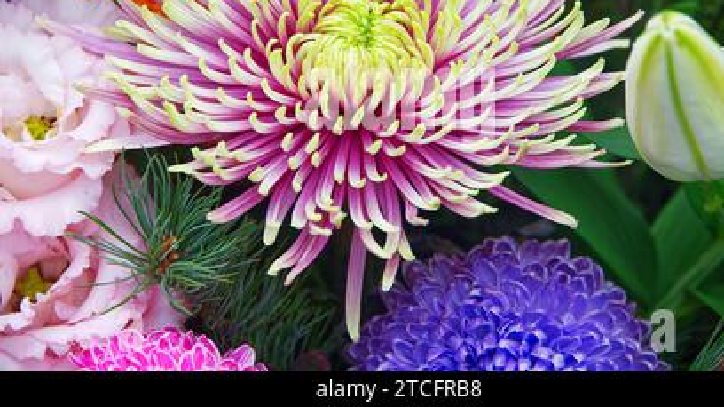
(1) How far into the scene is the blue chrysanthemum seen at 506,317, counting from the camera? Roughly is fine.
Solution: The blue chrysanthemum seen at 506,317 is at a depth of 485 millimetres.
